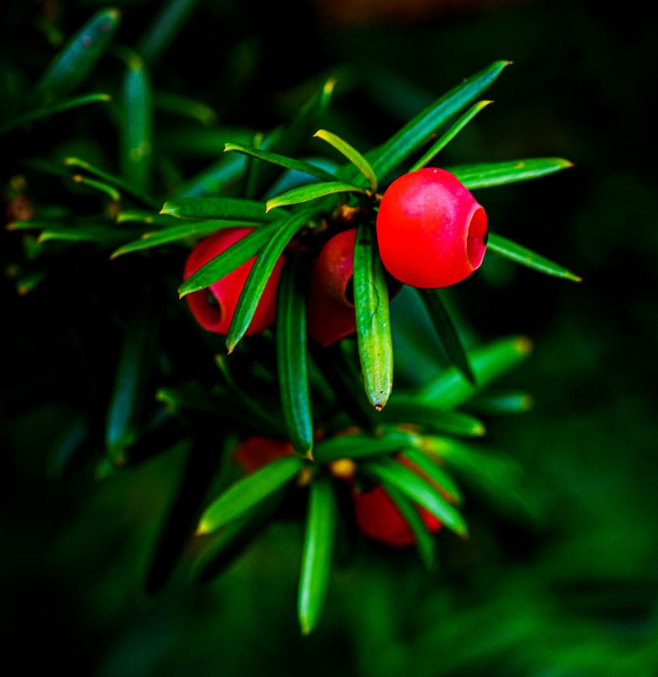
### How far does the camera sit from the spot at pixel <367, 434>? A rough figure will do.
0.11 m

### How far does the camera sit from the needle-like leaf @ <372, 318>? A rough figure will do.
0.09 m

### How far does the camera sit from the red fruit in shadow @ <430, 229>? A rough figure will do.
0.08 m

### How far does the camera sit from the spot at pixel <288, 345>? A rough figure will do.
0.10 m

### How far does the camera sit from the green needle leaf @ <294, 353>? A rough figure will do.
0.10 m

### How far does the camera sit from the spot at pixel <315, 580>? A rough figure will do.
0.11 m

